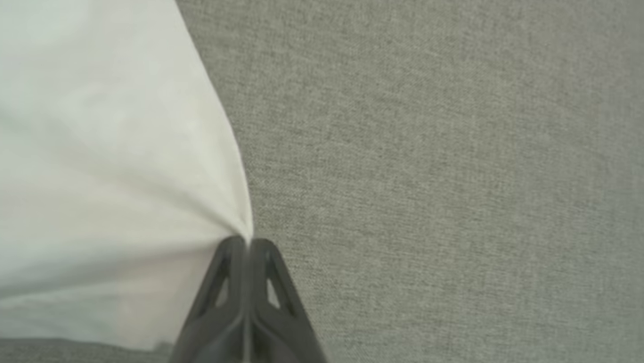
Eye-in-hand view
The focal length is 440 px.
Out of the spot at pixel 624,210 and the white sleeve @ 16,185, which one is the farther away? the spot at pixel 624,210
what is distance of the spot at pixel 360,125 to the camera 6.4in
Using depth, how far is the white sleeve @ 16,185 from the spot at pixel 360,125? 4.5in
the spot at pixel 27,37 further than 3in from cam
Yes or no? yes
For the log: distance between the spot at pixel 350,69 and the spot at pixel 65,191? 4.1in
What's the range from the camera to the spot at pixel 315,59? 6.2in
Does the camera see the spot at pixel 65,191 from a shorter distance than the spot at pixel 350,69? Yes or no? yes
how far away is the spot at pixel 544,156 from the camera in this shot 8.2in
